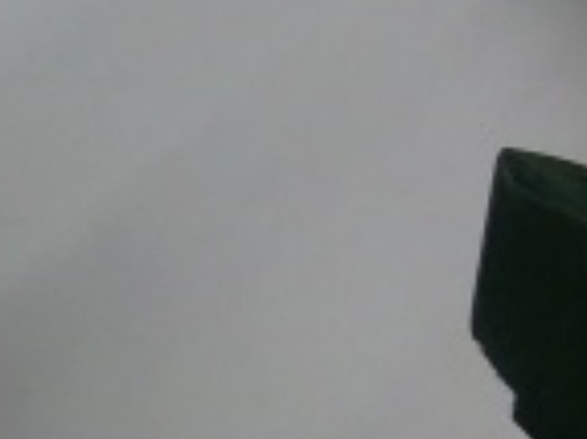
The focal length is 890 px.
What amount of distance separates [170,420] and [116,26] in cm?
12.1

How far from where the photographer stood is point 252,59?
0.916ft

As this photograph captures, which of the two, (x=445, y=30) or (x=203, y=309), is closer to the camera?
(x=203, y=309)

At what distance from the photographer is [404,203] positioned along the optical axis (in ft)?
0.903

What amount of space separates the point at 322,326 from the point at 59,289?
0.075 m

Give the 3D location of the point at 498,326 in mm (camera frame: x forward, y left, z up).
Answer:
(106, -23, -12)

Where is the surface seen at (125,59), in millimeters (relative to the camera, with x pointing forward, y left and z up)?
(269, 52, 49)

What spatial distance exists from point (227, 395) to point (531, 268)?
15.6 centimetres

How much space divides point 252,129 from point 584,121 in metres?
0.108

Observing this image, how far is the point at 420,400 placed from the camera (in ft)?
0.840

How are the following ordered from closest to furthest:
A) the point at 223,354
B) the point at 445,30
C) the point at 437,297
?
the point at 223,354 → the point at 437,297 → the point at 445,30

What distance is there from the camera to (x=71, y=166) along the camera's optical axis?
25.4 centimetres

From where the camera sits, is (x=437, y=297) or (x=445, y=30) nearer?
(x=437, y=297)

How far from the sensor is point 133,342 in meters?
0.241

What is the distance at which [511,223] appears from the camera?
4.07 inches

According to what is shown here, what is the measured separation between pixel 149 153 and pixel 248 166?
3.0cm

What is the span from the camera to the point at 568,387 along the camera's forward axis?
3.68 inches

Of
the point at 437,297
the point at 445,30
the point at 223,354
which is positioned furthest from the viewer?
the point at 445,30

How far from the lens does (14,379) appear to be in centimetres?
23.0

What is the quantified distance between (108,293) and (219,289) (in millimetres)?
31

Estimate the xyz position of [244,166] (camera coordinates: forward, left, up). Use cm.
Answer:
(26.7, 1.6, 1.6)

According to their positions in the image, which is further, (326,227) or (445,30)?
(445,30)

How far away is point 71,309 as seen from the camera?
0.240 m
